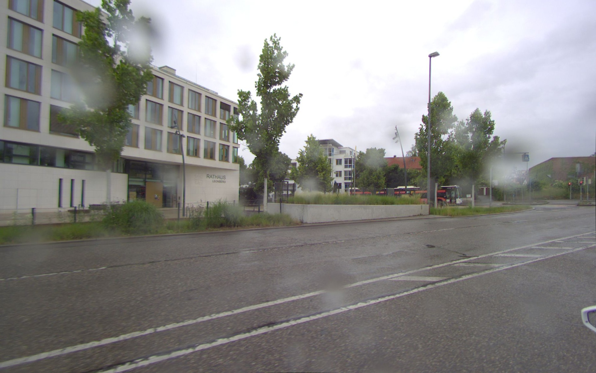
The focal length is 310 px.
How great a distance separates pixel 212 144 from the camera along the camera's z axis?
48104 millimetres

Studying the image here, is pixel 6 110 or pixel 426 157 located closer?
pixel 426 157

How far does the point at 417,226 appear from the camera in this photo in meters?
12.1

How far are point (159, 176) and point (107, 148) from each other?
37.0 meters

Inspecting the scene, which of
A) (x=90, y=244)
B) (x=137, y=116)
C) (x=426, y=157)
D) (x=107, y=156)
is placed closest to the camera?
(x=90, y=244)

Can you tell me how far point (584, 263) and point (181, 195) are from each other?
45.7 m

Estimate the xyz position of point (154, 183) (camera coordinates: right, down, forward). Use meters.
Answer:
(-20.38, -0.70, 42.68)

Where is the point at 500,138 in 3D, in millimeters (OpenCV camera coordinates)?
(16148, -3893, 24618)

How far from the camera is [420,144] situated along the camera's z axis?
20913 mm

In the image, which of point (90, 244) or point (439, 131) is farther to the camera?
point (439, 131)

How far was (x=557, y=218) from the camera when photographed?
53.1ft

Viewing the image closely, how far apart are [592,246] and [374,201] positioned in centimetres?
859

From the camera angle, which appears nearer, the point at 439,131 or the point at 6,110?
the point at 439,131

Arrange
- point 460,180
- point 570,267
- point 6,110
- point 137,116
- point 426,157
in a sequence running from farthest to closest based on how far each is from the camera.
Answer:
point 460,180 → point 137,116 → point 6,110 → point 426,157 → point 570,267

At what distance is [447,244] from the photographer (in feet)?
27.5

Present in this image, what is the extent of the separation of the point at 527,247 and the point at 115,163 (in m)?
12.3

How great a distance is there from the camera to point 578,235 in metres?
10.1

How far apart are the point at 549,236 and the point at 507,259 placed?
184 inches

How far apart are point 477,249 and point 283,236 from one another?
521 centimetres

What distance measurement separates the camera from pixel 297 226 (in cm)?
1202

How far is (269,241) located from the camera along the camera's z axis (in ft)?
27.8

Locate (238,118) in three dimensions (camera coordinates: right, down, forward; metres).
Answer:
(-2.56, -2.78, 12.62)

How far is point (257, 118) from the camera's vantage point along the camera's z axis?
1239 centimetres
